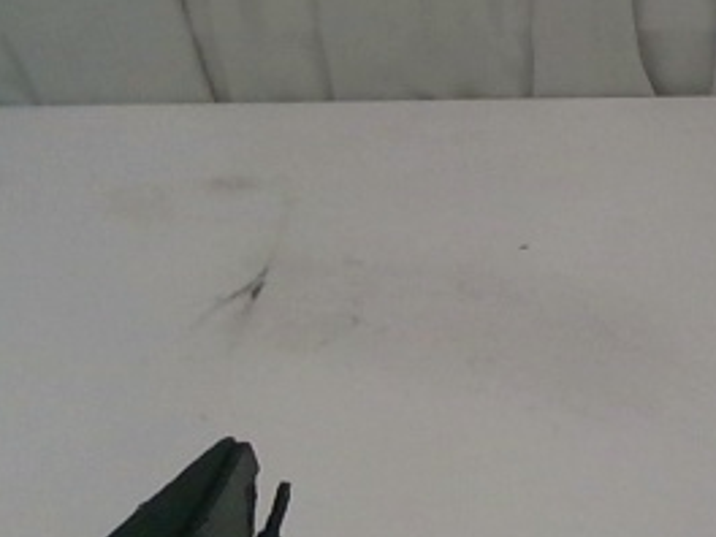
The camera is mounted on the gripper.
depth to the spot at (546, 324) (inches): 21.0
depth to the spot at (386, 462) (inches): 18.5
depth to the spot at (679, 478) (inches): 17.1
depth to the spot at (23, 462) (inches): 19.8
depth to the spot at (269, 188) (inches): 27.0
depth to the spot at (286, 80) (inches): 28.3
